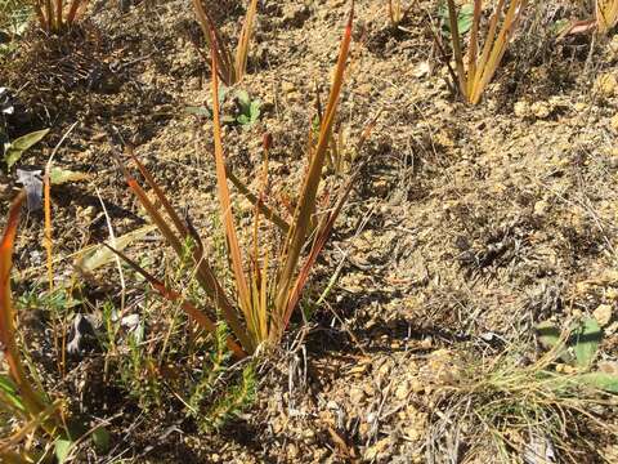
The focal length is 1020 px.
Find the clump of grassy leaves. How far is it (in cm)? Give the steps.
Position in the image: (254, 262)
Edge pixels: (228, 347), (352, 12)
Size in the image = sqrt((352 - 228)^2 + (347 - 12)^2) = 357 px
True size ≈ 40.8 cm
Distance = focal length * true size / size in the image = 1020 * 40.8 / 357 = 116.6 cm
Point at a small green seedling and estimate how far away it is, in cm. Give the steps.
Position in the image: (245, 110)
Edge pixels: (238, 123), (250, 97)
Size in the image = sqrt((250 - 238)^2 + (123 - 97)^2) = 29 px
True size ≈ 4.2 cm
Distance = focal length * true size / size in the image = 1020 * 4.2 / 29 = 147.7 cm
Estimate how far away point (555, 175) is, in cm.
135.8
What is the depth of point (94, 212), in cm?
141.3
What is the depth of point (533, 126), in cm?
142.2
